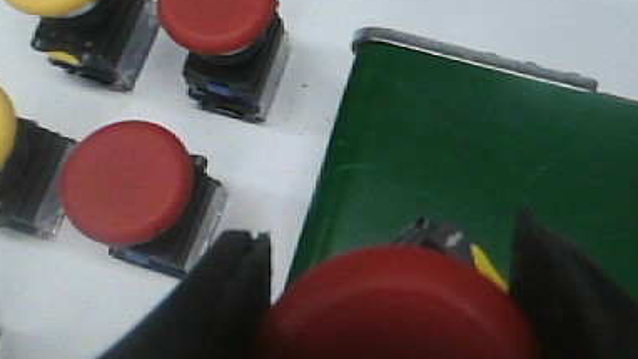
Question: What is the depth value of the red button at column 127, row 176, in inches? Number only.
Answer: 9.6

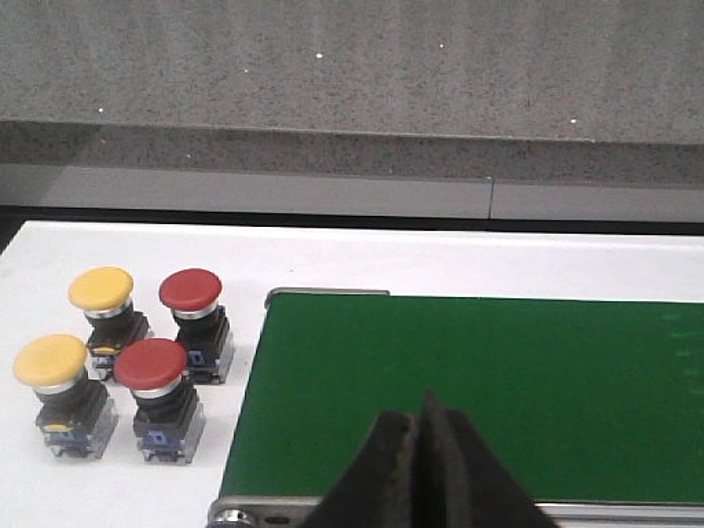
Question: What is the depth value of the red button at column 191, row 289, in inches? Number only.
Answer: 17.0

